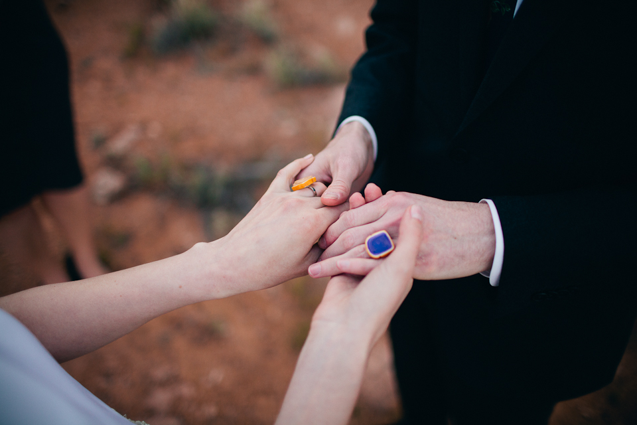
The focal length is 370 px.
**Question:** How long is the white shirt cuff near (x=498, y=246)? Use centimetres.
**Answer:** 7.6 centimetres

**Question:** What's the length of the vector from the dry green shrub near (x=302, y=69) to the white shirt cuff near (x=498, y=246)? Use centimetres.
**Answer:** 104.5 centimetres

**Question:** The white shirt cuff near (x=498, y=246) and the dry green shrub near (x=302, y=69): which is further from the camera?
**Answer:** The dry green shrub

